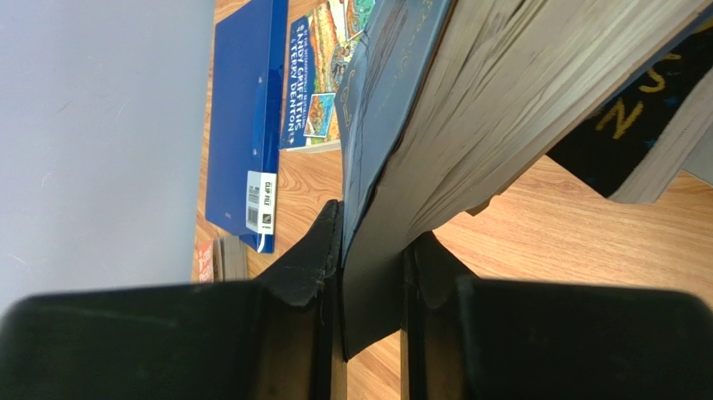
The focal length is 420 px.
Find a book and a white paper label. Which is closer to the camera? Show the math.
Book: at (323, 34), depth: about 36.8 cm
White paper label: at (260, 201), depth: about 48.2 cm
Compare the depths: 36.8 < 48.2
Answer: book
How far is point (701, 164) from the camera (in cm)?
12.1
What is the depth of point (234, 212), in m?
0.555
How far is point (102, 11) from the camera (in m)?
0.636
